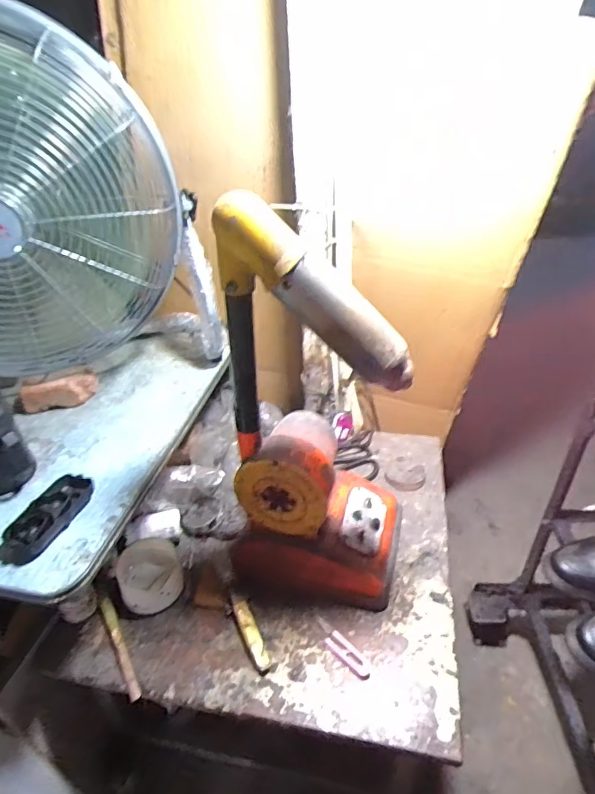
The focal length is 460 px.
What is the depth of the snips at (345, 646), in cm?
61.4
